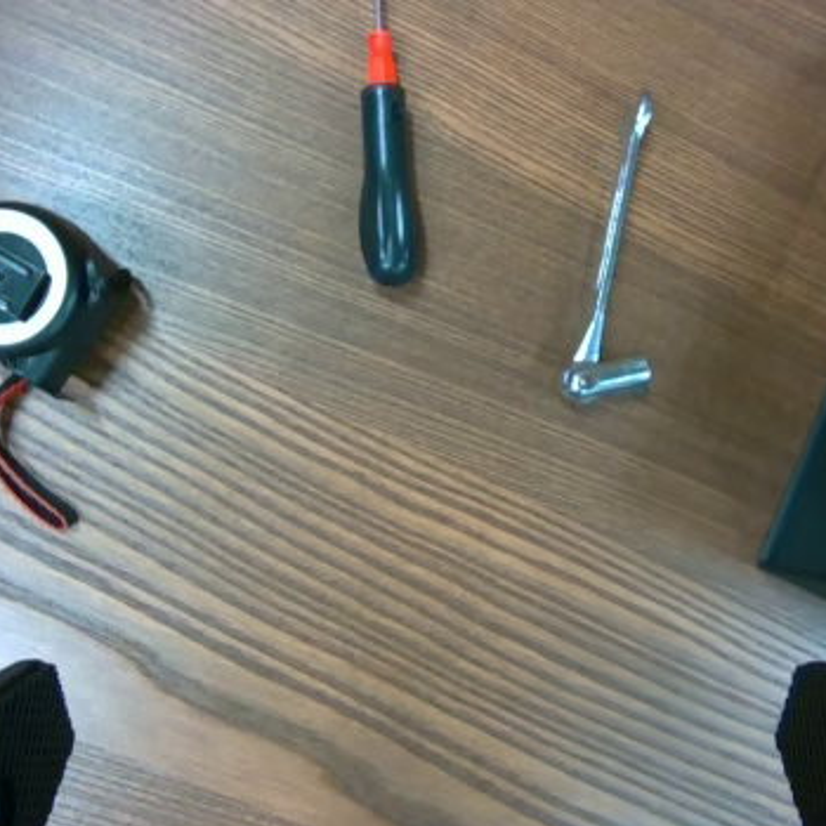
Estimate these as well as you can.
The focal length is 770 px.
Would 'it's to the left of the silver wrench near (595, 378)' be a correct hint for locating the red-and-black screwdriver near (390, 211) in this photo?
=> Yes
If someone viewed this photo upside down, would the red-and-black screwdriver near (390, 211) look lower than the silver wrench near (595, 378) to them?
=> Yes
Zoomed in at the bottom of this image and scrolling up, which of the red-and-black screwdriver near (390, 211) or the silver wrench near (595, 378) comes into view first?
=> The silver wrench
